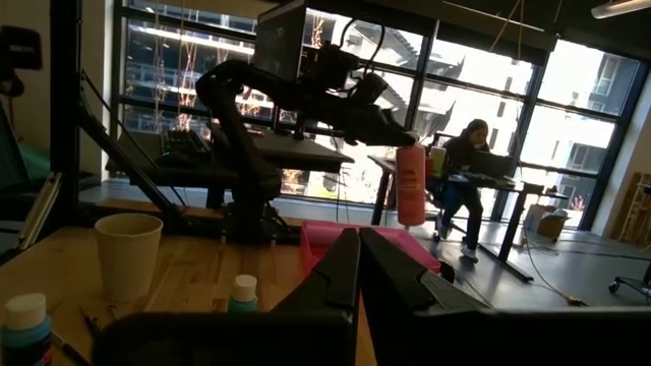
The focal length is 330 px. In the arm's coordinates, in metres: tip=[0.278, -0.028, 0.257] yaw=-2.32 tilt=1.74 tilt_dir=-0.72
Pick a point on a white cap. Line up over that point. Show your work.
White cap: pixel (25, 306)
Where the gripper would land: below the image
Gap right in the image ≈ -0.256 m
Gap up in the image ≈ 0.158 m
Image right, in the arm's axes = (cos(yaw), sin(yaw)) = (cos(-2.32), sin(-2.32)) = (-0.681, -0.732)
Image up, in the arm's axes = (-sin(yaw), cos(yaw)) = (0.732, -0.681)
Move = gap right × image right + gap up × image up = -0.256 × (-0.681, -0.732) + 0.158 × (0.732, -0.681) = (0.290, 0.080) m
Goal = tip + move = (0.278, -0.028) + (0.290, 0.080) = (0.568, 0.052) m
Distance to move = √(0.290² + 0.080²) = 0.301 m
Lined up already (within 0.02 m)? 0.301 ≥ 0.02, so no
